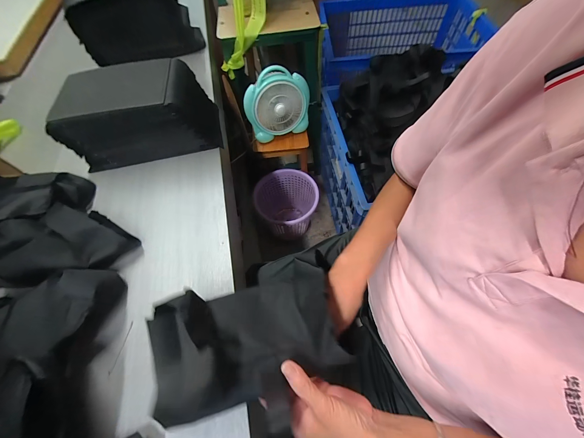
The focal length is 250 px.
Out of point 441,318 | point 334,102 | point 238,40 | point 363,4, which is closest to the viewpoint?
point 441,318

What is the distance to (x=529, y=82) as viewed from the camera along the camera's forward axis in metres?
0.179

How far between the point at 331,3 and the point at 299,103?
91.6 centimetres

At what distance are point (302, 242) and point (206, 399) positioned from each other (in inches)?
36.00

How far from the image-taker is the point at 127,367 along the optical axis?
37.3 centimetres

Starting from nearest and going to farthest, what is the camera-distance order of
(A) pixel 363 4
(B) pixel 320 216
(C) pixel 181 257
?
(C) pixel 181 257, (B) pixel 320 216, (A) pixel 363 4

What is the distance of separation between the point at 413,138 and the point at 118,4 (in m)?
0.760

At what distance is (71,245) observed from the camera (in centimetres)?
40.9

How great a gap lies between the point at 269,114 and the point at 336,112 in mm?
259

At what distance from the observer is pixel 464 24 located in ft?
4.573

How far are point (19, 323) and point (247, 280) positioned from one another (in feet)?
1.147

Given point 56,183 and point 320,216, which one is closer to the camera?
point 56,183

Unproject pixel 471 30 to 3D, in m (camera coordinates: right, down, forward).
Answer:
(0.923, -0.973, 1.280)

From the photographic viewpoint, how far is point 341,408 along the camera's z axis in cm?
27.9

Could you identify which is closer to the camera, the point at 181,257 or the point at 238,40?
the point at 181,257

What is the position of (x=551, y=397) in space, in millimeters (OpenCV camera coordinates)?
(183, 126, 176)

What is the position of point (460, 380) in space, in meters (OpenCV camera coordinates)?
(0.165, 0.158, 0.243)

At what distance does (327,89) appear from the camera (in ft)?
3.393

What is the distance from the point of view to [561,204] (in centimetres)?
15.1

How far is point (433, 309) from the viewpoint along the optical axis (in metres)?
0.296

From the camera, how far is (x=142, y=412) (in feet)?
1.110

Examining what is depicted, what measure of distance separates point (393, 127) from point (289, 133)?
0.384m

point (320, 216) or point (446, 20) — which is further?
point (446, 20)
